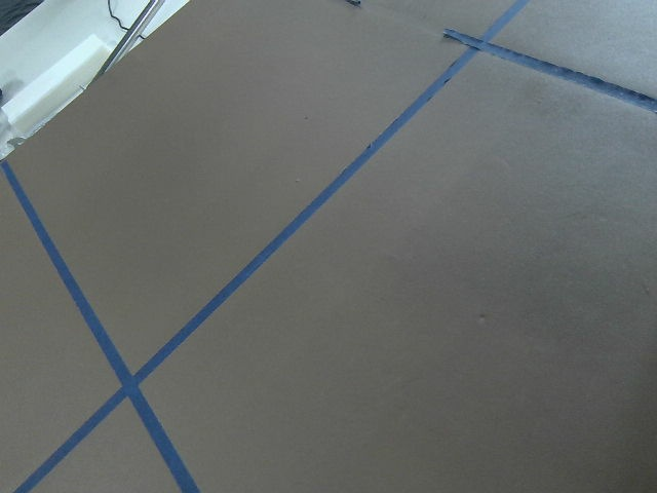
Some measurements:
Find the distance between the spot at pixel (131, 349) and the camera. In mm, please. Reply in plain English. Depth: 381 mm.
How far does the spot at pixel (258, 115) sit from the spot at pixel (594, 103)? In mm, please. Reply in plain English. Estimated: 292 mm.
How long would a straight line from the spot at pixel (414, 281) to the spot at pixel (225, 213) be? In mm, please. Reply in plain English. Best guess: 184 mm.
